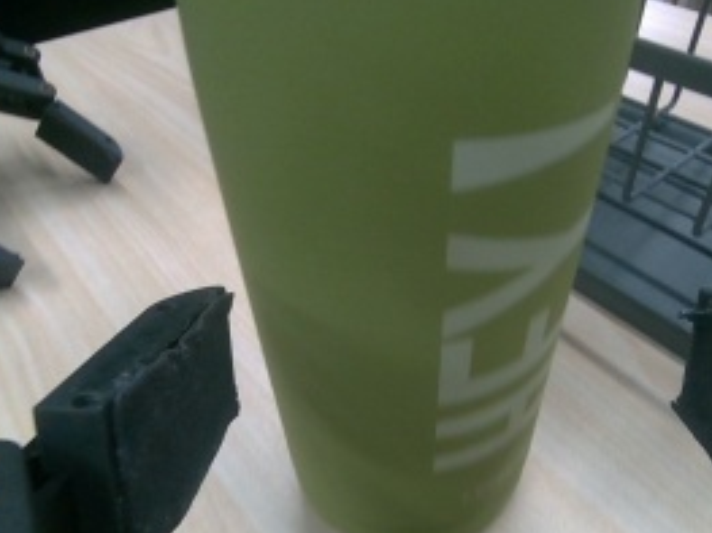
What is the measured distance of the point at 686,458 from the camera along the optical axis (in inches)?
7.08

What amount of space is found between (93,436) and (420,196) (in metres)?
0.05

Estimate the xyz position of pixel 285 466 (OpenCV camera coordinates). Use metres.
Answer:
(-0.022, 0.064, 0.190)

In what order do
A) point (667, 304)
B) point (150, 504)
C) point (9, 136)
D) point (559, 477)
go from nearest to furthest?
point (150, 504)
point (559, 477)
point (667, 304)
point (9, 136)

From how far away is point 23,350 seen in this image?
23.4cm

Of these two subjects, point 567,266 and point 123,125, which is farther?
point 123,125

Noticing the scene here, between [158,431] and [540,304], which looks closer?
[158,431]

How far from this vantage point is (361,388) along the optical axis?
0.392 feet

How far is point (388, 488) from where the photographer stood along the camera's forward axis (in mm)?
141

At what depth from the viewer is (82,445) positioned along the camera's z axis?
0.213 feet

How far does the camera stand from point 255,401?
209 millimetres

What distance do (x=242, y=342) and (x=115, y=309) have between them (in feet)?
0.19

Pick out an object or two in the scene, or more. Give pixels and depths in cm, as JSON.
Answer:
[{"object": "bottle", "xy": [412, 223], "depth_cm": 9.3}]

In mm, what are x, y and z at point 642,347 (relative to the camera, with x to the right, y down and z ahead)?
(108, 31, 212)

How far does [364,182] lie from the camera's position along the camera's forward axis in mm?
90

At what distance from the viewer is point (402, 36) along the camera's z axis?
0.249ft

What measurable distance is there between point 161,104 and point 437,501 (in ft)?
1.03

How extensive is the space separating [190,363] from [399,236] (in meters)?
0.04
